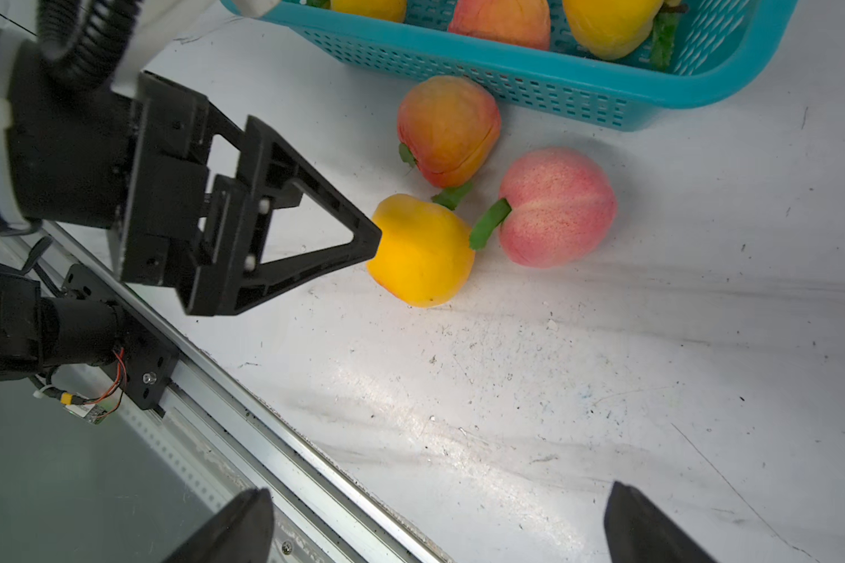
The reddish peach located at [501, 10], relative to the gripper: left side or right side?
right
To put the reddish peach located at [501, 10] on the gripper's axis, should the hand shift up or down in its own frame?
up
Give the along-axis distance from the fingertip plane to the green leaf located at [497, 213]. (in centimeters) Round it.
17 cm
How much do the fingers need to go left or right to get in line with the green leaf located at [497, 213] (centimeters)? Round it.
right by 4 cm
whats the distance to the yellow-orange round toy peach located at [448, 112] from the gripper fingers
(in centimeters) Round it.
23 cm
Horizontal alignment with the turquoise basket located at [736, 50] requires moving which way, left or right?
right
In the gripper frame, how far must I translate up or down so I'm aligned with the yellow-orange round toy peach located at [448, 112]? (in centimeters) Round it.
up by 8 cm
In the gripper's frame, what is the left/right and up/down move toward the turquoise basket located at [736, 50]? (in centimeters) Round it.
right by 13 cm, then up by 10 cm
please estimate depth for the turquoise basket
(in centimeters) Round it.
17 cm
